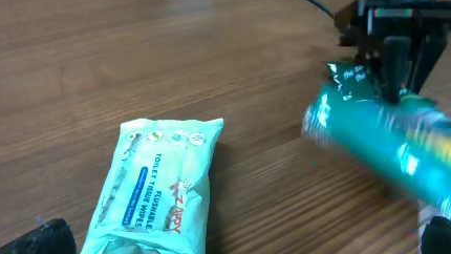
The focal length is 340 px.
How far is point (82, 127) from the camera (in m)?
0.283
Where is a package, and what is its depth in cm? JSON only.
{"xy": [150, 214], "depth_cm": 20.0}
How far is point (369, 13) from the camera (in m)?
0.259
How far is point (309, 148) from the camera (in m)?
0.298
